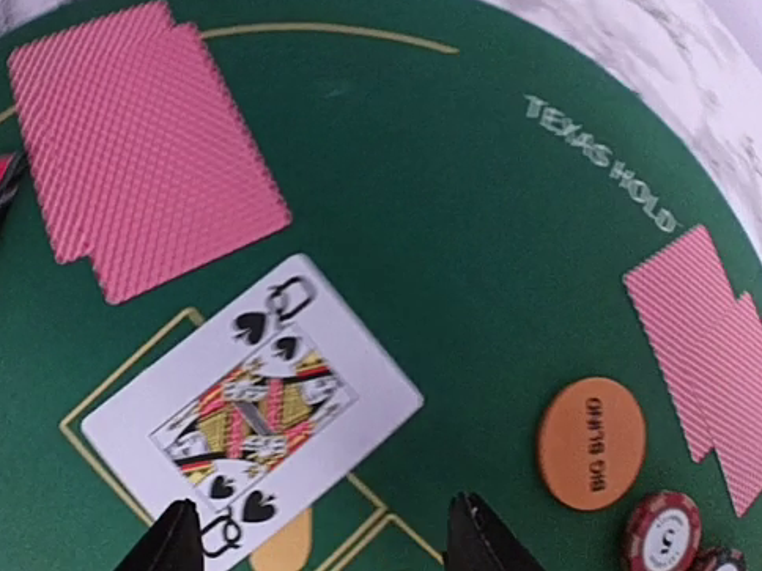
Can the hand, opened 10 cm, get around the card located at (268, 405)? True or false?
true
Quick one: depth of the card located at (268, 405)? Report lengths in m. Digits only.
0.159
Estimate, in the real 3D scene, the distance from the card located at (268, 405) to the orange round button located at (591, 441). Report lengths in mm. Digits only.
115
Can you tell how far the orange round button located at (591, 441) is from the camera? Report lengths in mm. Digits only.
170
